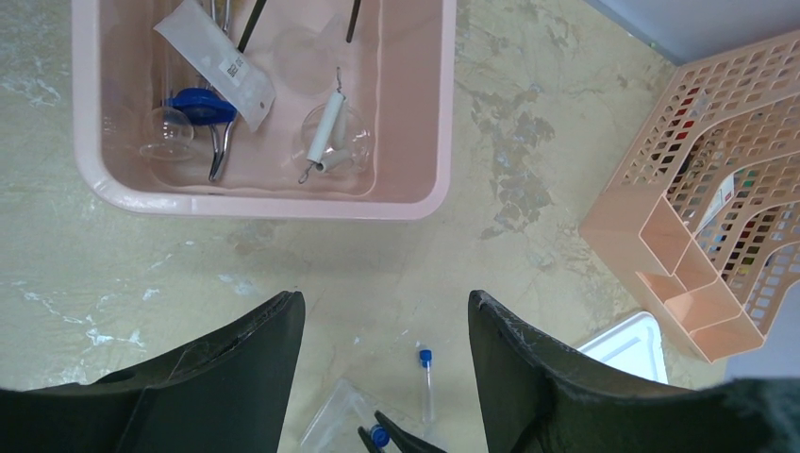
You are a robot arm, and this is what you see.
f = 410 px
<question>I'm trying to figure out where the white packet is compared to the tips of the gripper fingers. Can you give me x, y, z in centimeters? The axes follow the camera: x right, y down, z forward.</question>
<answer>-15.1, -17.2, 14.2</answer>
